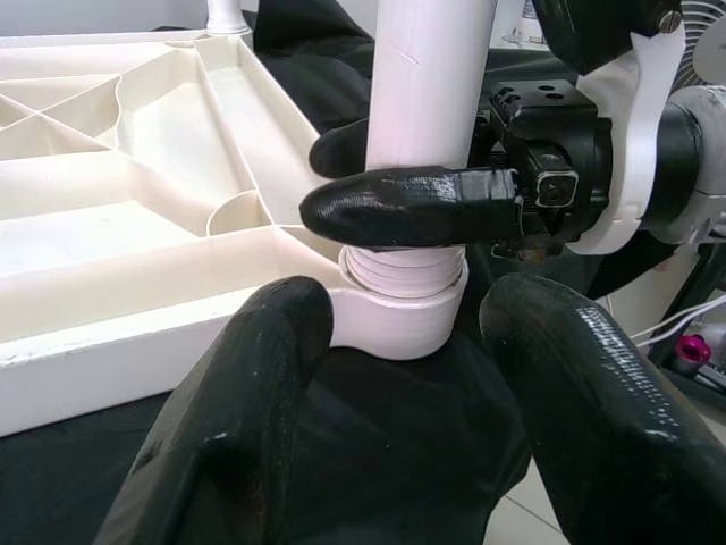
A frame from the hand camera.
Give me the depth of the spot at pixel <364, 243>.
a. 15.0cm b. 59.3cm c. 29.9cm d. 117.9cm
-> a. 15.0cm
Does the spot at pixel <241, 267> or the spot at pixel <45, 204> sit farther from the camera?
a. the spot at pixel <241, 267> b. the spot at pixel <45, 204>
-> b. the spot at pixel <45, 204>
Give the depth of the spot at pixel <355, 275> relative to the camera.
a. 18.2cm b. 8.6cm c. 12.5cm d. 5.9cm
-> a. 18.2cm
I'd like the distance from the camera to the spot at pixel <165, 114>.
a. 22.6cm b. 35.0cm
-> b. 35.0cm
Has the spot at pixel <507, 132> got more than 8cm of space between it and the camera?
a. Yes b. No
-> a. Yes
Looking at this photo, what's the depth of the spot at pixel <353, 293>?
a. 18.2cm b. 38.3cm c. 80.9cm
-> a. 18.2cm
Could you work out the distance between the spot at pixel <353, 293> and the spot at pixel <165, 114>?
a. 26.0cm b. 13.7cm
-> a. 26.0cm
